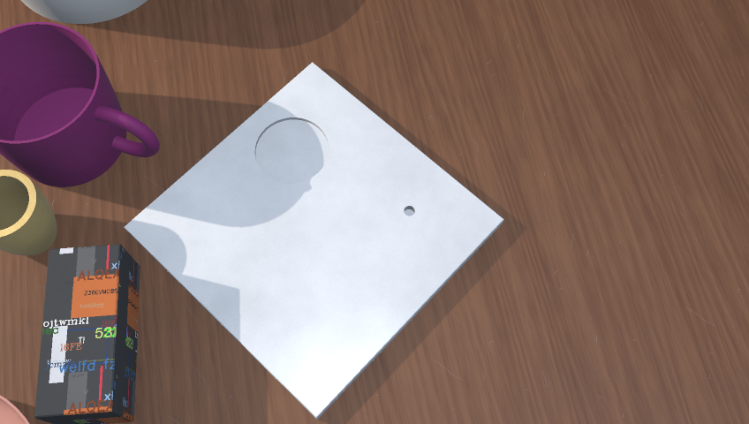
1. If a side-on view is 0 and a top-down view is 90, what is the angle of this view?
67°
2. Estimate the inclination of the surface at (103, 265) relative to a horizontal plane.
0°
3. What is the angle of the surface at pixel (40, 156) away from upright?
2°
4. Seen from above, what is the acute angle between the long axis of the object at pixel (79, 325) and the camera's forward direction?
4°
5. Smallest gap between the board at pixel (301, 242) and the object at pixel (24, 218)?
1.7 inches
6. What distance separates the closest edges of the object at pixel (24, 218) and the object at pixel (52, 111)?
0.4 inches
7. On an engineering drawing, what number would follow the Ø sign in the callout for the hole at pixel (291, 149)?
2.1 inches
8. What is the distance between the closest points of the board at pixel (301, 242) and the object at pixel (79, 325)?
0.4 inches
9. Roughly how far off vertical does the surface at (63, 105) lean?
90°
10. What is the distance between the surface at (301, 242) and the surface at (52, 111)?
8.4 inches
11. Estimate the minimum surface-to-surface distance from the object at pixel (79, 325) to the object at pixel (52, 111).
2.4 inches
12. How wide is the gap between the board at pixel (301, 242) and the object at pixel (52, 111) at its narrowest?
0.9 inches
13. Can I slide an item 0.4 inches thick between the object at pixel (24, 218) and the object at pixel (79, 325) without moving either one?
yes
